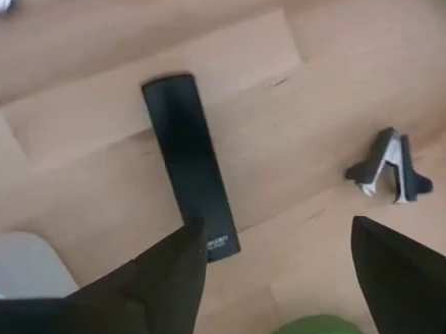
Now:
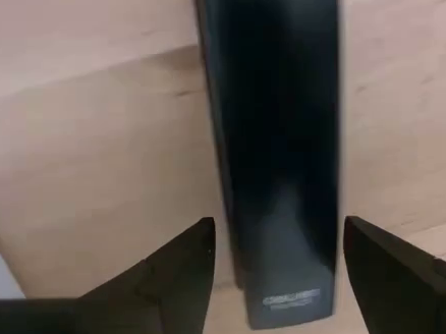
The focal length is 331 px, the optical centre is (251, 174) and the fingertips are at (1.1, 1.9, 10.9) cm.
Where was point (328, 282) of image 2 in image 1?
[232, 231]
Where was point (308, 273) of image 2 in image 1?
[221, 228]
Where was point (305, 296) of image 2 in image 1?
[221, 240]
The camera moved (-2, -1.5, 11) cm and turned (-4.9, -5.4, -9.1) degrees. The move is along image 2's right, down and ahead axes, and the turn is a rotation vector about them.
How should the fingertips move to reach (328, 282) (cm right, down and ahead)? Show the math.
In image 1: (232, 231)
Lens distortion: small
With the camera's turn undone = (232, 231) rotated by (4.9, 5.4, 9.1) degrees = (257, 201)
Disparity in y = 201 - 282 = -81 px
Pixels from centre = 201 - 174 = 27 px
Depth = (focal length * move down - pixels from centre * move ahead) / disparity = (331 * (-1.5) - 27 * 11) / (-81) = (-496.5 - 297) / (-81) = -793.5 / (-81) = 9.8 cm
Right of the camera = (x - centre x) * depth / focal length = (328 - 251) * 9.8 / 331 = 2.3 cm
Down from the camera = (y - centre y) * depth / focal length = (282 - 174) * 9.8 / 331 = 3.2 cm
From the fingertips = (right, down, depth) - fingertips = (2.3, 3.2, 9.8) - (1.1, 1.9, 10.9) = (1.2, 1.3, -1.1) cm
Between the fingers? yes
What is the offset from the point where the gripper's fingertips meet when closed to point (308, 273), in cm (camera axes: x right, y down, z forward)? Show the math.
In image 1: (221, 228)
Lens distortion: small
With the camera's turn undone = (221, 228) rotated by (4.9, 5.4, 9.1) degrees = (246, 196)
Disparity in y = 196 - 273 = -77 px
Pixels from centre = 196 - 174 = 22 px
Depth = (focal length * move down - pixels from centre * move ahead) / disparity = (331 * (-1.5) - 22 * 11) / (-77) = (-496.5 - 242) / (-77) = -738.5 / (-77) = 9.6 cm
Right of the camera = (x - centre x) * depth / focal length = (308 - 251) * 9.6 / 331 = 1.7 cm
Down from the camera = (y - centre y) * depth / focal length = (273 - 174) * 9.6 / 331 = 2.9 cm
From the fingertips = (right, down, depth) - fingertips = (1.7, 2.9, 9.6) - (1.1, 1.9, 10.9) = (0.6, 1.0, -1.3) cm
Between the fingers? yes
